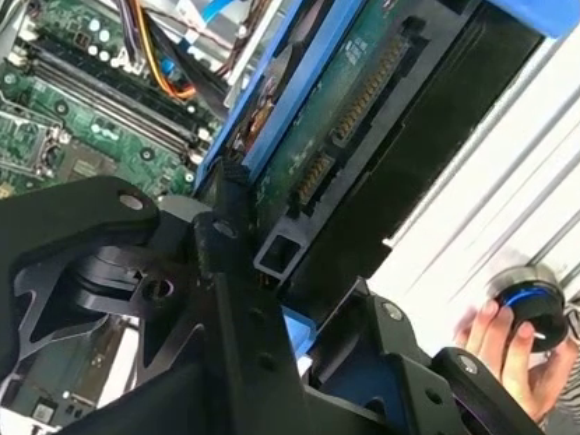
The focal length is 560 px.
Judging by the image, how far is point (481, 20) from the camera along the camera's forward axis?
0.343ft

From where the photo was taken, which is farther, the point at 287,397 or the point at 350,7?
the point at 350,7

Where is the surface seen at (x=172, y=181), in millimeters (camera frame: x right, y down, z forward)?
(-97, -30, 454)

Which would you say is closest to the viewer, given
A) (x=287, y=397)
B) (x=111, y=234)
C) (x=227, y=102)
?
(x=287, y=397)

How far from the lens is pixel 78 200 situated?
98 mm

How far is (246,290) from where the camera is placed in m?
0.094

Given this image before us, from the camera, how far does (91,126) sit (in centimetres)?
42.6

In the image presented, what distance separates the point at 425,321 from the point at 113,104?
351 mm

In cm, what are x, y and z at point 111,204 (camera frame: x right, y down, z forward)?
(-3.4, -0.2, 10.3)

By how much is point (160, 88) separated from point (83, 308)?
1.105 ft

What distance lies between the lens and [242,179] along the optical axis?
0.152 meters

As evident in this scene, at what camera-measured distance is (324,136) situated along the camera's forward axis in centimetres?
12.0

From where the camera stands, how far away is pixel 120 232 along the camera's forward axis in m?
0.099

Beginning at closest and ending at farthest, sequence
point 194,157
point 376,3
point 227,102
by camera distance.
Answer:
point 376,3, point 227,102, point 194,157

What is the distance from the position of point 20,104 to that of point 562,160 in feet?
1.440

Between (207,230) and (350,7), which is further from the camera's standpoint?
(350,7)

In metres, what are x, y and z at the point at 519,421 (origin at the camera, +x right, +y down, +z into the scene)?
(0.043, 0.039, 0.106)

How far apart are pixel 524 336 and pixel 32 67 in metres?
0.448

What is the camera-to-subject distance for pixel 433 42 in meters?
0.107

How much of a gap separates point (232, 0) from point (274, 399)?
1.069 feet

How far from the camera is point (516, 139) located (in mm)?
471

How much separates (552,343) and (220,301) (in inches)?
19.03
